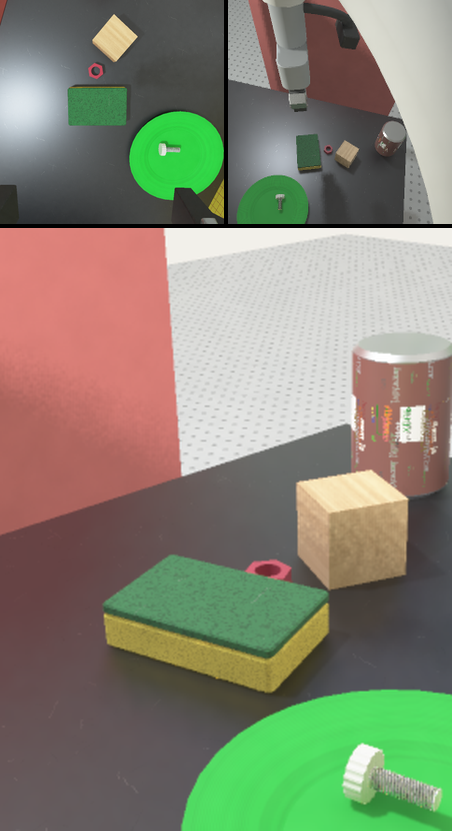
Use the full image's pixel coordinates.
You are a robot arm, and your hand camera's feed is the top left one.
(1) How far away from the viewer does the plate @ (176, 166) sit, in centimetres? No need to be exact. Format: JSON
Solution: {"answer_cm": 47}
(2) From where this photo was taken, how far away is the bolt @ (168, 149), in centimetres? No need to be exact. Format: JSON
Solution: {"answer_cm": 45}
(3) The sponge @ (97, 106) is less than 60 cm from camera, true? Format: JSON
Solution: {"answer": true}
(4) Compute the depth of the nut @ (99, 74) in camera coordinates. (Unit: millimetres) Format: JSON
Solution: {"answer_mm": 416}
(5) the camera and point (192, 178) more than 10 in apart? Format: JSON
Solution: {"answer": true}
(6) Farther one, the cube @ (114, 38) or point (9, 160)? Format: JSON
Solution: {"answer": "point (9, 160)"}
